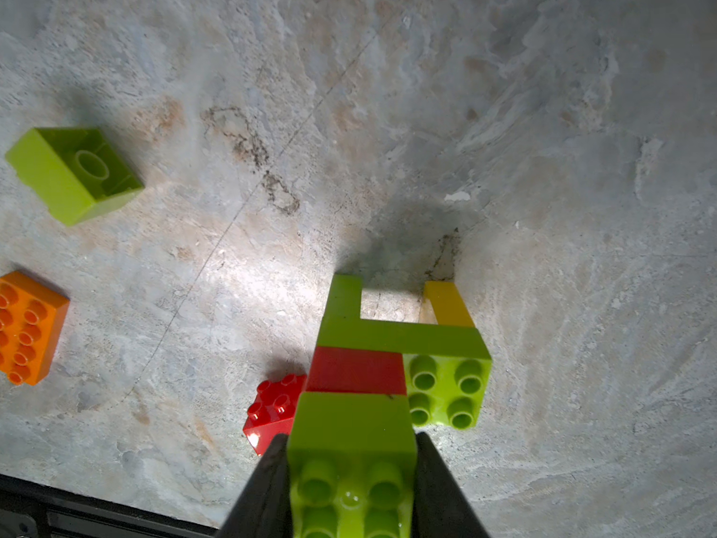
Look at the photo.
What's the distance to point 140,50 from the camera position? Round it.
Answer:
13 centimeters.
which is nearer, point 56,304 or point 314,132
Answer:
Point 314,132.
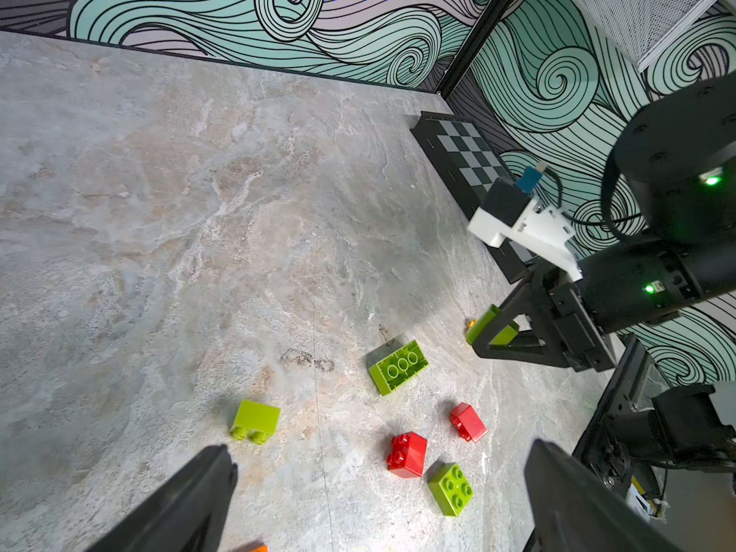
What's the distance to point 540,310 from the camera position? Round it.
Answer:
25 centimeters.
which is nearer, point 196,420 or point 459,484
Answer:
Point 196,420.
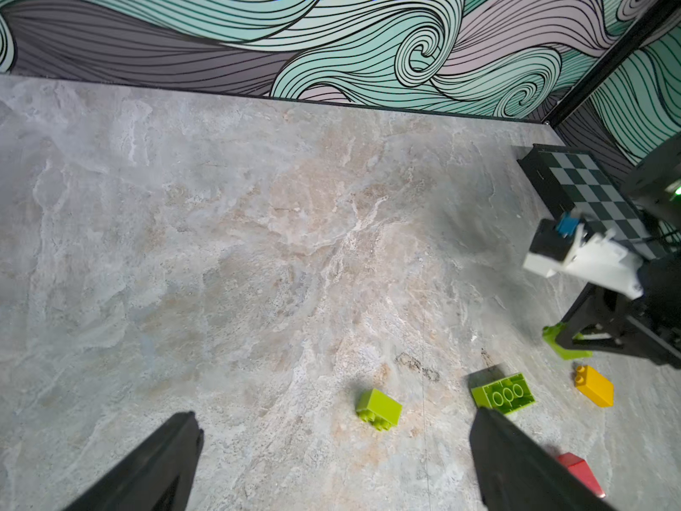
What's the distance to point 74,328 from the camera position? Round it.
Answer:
25 centimeters.
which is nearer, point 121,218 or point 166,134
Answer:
Point 121,218.
